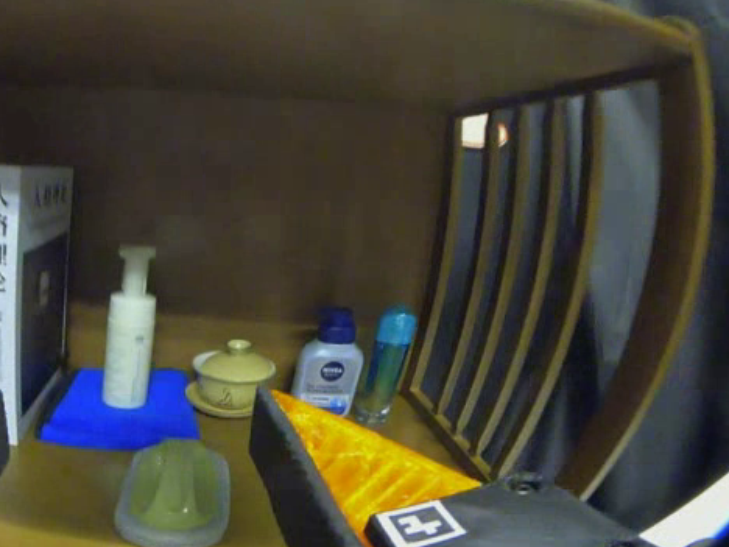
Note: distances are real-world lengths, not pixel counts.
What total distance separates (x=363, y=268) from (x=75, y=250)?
0.975ft

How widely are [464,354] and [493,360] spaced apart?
0.049 meters

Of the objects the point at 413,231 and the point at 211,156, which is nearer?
the point at 211,156

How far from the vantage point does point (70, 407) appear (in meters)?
0.382

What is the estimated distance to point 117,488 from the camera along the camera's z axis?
0.330 metres

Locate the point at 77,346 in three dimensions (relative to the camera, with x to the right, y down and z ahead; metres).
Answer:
(-0.284, 0.095, 0.460)

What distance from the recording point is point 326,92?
0.468 meters

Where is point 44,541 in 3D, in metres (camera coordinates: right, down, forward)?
(-0.176, 0.215, 0.245)

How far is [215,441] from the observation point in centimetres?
43.6

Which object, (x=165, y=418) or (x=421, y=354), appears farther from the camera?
(x=421, y=354)

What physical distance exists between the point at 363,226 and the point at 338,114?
5.23 inches

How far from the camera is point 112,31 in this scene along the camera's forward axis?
264 mm

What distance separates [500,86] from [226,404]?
1.309 feet

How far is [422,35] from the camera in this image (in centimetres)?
29.0

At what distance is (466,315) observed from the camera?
0.511 metres

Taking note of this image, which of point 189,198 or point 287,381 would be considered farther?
point 287,381

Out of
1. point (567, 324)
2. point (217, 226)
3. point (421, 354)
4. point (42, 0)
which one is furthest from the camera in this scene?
point (421, 354)

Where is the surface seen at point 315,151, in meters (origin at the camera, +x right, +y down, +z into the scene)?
(-0.046, -0.138, 0.501)

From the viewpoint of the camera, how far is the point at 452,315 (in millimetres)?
573

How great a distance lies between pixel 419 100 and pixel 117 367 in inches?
15.92

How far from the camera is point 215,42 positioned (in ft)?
0.997

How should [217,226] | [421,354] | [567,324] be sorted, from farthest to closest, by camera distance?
[421,354] → [217,226] → [567,324]

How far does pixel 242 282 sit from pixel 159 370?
13.8 cm
